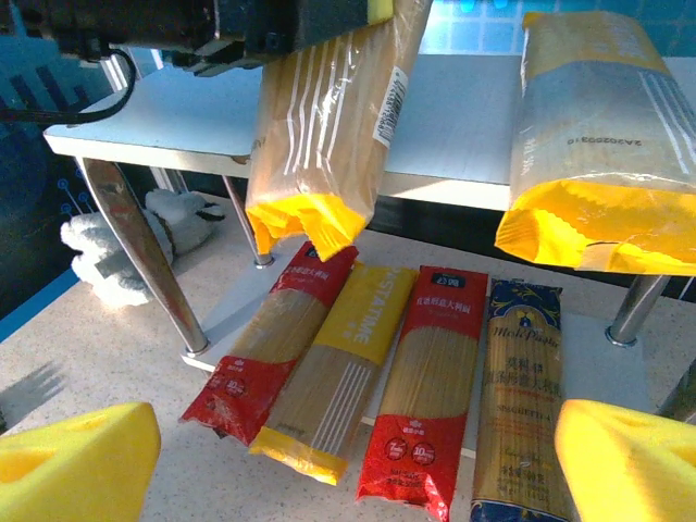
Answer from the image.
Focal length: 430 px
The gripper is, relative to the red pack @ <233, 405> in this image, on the right.
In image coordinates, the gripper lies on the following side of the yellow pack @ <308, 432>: right.
